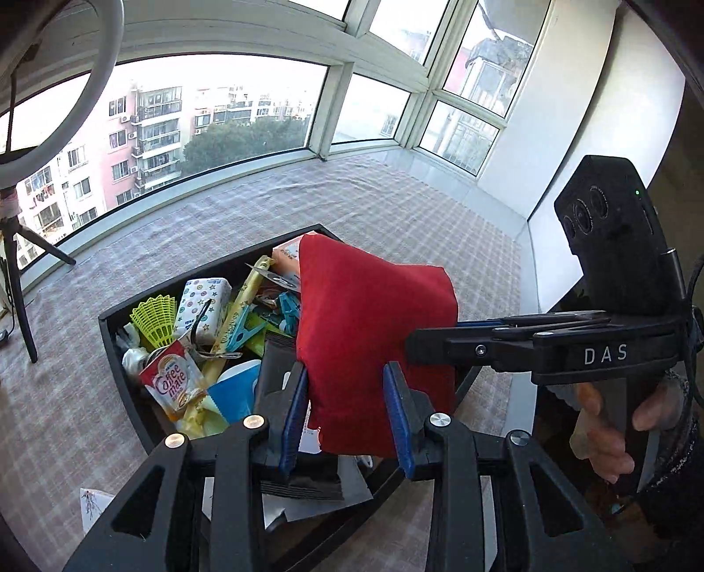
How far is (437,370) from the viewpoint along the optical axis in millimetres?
137

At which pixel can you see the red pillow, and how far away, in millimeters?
(374, 335), 128 millimeters

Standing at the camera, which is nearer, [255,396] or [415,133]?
[255,396]

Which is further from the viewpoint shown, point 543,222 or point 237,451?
point 543,222

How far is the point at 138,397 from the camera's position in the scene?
0.616ft

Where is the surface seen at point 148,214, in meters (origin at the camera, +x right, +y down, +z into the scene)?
(-0.382, -0.160, 0.396)

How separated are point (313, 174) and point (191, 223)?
37.4cm

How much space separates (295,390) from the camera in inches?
3.77

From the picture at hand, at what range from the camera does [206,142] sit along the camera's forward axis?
1.488ft

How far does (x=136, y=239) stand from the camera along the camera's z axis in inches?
13.71

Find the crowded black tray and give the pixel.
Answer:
[115,352]

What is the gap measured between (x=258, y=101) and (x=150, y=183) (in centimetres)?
30.9

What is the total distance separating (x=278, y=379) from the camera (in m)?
0.212

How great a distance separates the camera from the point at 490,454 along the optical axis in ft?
0.207

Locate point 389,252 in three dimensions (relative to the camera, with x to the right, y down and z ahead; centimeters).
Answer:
(7.8, -8.7, 50.1)

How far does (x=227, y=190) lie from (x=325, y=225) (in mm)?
237

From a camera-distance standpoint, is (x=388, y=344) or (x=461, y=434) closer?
(x=461, y=434)

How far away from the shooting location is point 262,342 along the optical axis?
267mm

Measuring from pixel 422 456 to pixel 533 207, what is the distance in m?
1.409
